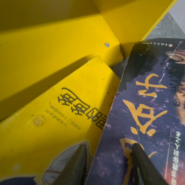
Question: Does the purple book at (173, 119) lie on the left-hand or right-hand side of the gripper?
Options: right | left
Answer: right

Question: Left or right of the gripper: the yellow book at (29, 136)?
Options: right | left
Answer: left

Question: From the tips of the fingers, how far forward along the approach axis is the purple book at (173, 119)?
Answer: 0.015 metres

